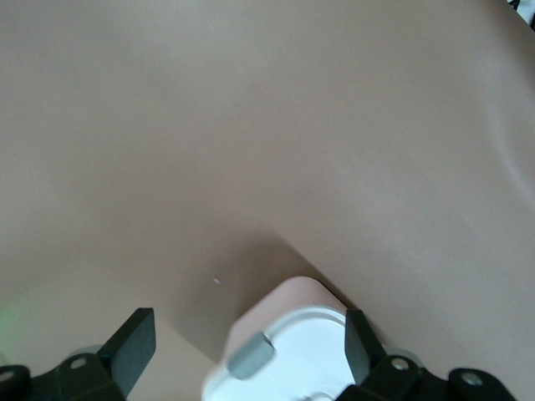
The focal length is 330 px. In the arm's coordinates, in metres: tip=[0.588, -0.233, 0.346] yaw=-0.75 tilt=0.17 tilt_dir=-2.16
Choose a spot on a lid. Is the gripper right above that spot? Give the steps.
Lid: pixel (294, 361)
Where the gripper would land: (256, 188)
Offset right in the picture ~ 0.044 m
Offset up in the picture ~ -0.189 m
Picture right, in the arm's axes = (cos(yaw), sin(yaw)) = (cos(-0.75), sin(-0.75)) = (0.732, -0.682)
Picture up, in the arm's axes = (-sin(yaw), cos(yaw)) = (0.682, 0.732)
Move = offset right * picture right + offset up * picture up = 0.044 * (0.732, -0.682) + (-0.189) * (0.682, 0.732) = (-0.097, -0.168) m
Target = tip + move = (0.588, -0.233) + (-0.097, -0.168) = (0.491, -0.401) m
Distance to move = sqrt((-0.097)**2 + (-0.168)**2) = 0.194 m
Lined up (within 0.02 m)? 0.194 >= 0.02, so no
